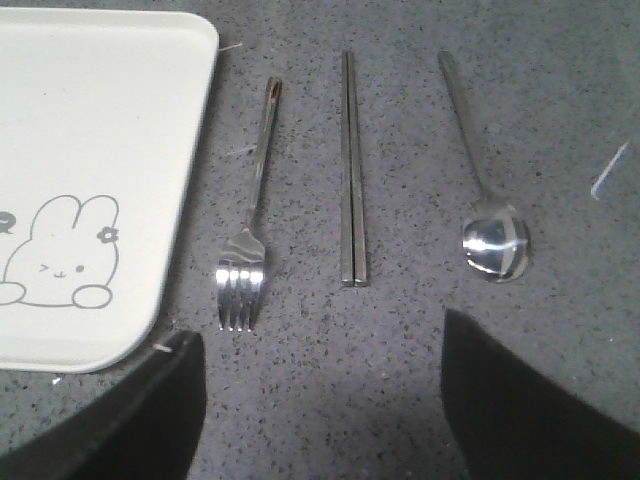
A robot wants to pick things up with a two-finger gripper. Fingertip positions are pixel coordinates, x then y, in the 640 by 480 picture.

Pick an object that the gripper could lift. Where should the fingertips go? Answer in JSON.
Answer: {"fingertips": [[232, 182], [279, 183]]}

